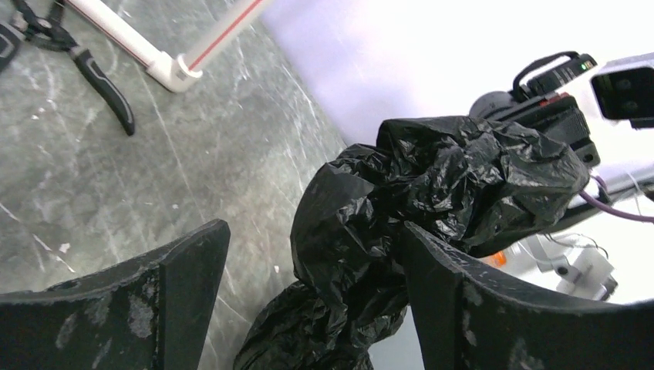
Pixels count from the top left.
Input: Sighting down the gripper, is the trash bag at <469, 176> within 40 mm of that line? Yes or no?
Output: No
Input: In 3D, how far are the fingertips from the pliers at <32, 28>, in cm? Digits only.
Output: 36.1
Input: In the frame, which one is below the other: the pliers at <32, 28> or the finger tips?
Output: The finger tips
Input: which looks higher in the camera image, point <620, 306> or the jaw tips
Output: The jaw tips
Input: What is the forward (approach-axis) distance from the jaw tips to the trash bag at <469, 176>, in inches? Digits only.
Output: 0.8
